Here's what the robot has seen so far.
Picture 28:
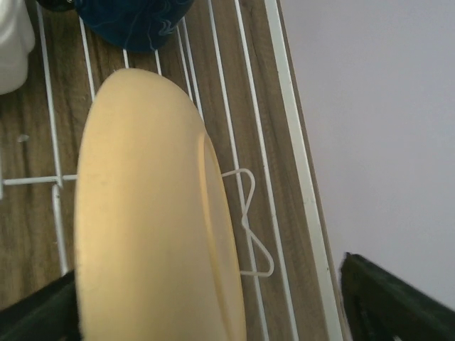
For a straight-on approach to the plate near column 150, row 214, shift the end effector 2.3cm left and 2.7cm up.
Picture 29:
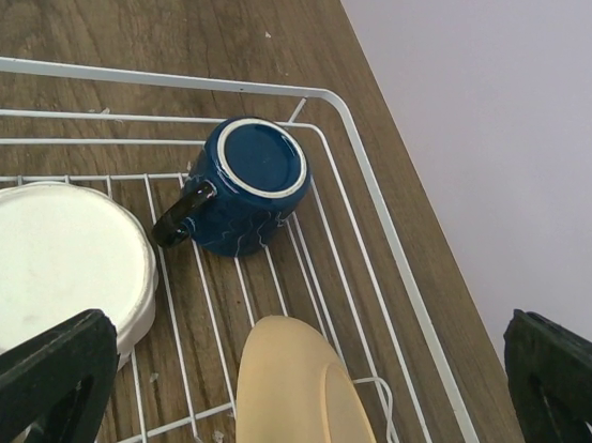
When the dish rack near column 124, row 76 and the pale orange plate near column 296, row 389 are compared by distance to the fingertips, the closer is the pale orange plate.
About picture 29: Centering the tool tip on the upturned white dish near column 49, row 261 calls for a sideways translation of 15.3cm left.
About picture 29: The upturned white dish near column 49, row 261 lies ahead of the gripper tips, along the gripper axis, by 12.8cm.
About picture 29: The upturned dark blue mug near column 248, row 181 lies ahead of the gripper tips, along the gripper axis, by 19.2cm.
